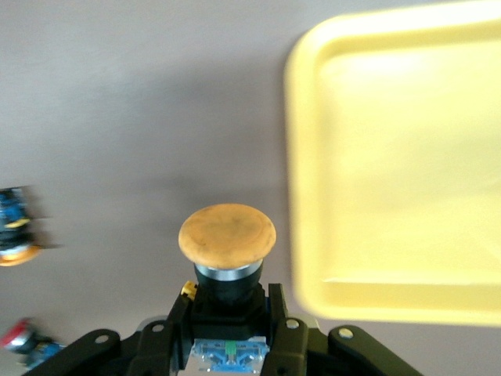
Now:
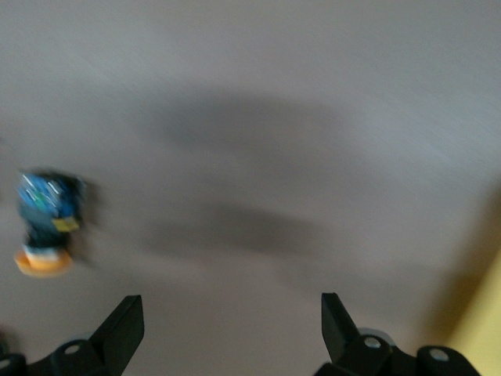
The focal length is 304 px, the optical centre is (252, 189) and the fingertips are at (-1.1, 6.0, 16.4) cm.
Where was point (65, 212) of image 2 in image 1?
[13, 215]
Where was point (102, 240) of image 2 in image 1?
[57, 226]
